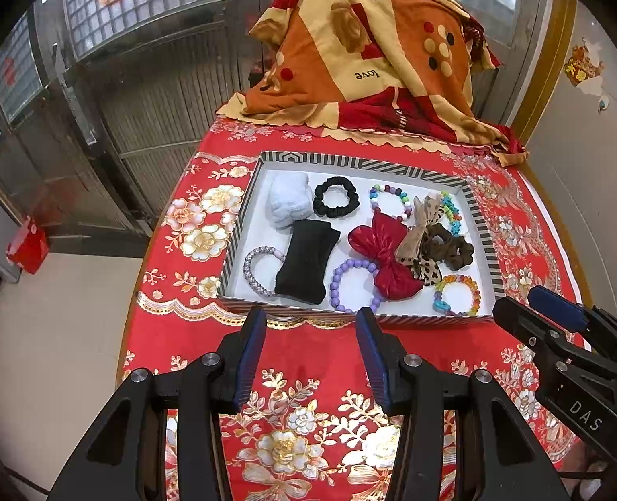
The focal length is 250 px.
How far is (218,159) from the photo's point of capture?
1.274ft

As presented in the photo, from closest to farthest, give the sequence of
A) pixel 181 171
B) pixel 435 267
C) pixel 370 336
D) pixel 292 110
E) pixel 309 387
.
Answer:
pixel 370 336 → pixel 309 387 → pixel 435 267 → pixel 292 110 → pixel 181 171

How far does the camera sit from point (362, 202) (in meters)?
0.338

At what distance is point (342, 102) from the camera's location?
445 mm

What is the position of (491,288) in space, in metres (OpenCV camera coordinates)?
(0.237, 0.048, 0.255)

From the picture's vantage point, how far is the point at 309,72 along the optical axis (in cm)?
43.0

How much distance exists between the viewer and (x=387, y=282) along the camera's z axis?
0.252 meters

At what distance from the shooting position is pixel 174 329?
9.38 inches

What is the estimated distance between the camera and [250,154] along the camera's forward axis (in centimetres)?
39.8

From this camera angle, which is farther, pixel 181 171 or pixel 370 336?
pixel 181 171

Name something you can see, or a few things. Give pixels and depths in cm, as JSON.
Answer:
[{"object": "red bow", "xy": [379, 253], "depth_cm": 27.0}, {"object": "counter", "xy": [313, 354], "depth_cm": 23.4}, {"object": "striped tray", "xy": [364, 163], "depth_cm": 34.3}]

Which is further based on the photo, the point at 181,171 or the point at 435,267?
the point at 181,171

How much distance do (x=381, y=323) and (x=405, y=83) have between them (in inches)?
20.15

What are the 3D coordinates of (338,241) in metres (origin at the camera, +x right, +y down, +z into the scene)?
(0.036, -0.011, 0.303)

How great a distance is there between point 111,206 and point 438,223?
1.352m

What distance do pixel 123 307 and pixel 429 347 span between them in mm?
1420

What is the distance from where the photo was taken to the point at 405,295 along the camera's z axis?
0.254 m
